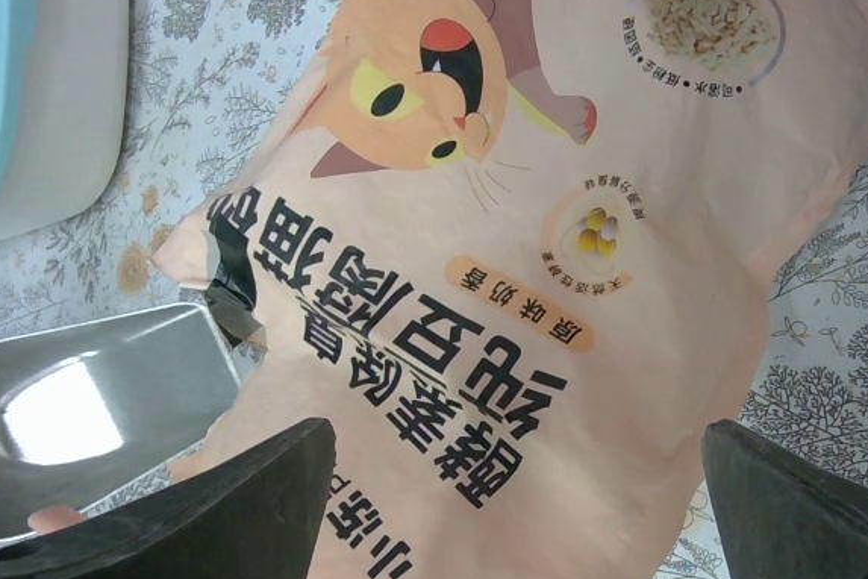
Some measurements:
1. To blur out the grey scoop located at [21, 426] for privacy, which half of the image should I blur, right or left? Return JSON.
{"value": "left"}
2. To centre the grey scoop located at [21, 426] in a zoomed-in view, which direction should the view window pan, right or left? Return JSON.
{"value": "left"}
